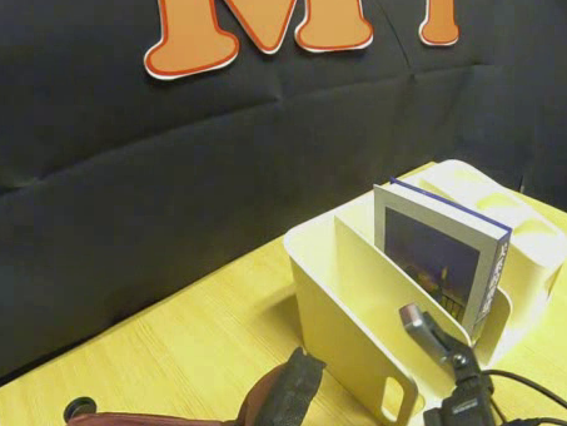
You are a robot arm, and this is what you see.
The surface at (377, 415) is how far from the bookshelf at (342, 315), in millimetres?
160

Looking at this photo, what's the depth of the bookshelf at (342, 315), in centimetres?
39.6

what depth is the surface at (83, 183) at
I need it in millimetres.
445

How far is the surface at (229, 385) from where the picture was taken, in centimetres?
49.1

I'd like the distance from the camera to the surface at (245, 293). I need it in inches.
25.5

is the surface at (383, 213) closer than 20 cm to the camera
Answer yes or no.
no

